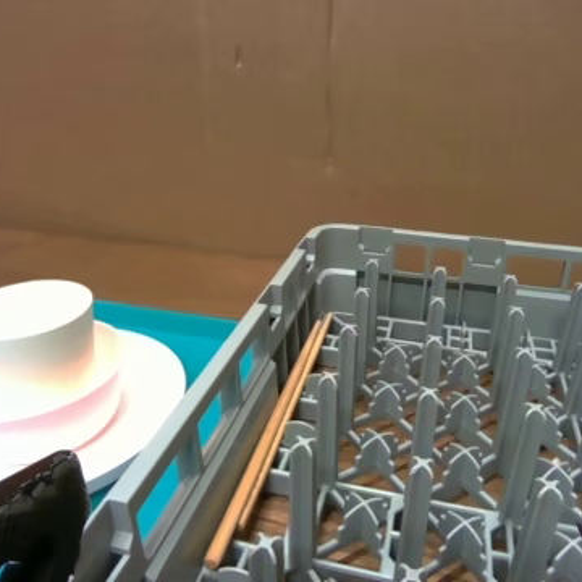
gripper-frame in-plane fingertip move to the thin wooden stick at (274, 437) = Left by 1.5 inches, down by 5.7 inches
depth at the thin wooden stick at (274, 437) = 12.6 inches
